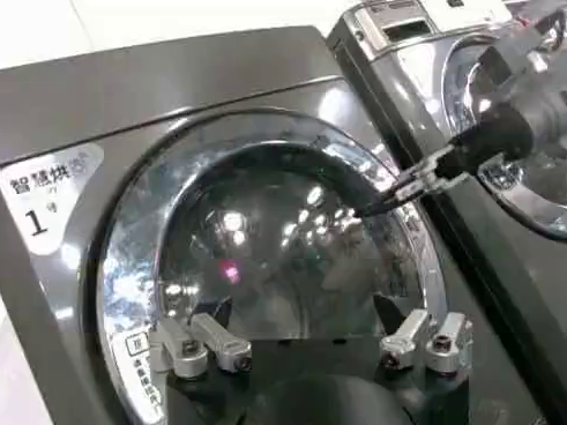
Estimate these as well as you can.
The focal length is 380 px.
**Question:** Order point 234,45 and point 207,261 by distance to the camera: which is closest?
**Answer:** point 207,261

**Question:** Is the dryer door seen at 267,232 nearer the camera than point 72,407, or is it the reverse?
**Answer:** point 72,407

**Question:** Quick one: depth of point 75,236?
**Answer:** 48.6 centimetres

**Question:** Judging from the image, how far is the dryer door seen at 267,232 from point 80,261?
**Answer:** 26.1 centimetres

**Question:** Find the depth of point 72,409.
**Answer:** 43.4 centimetres

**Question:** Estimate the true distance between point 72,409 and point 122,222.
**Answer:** 22.3 centimetres

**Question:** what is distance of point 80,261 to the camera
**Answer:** 47.8 centimetres

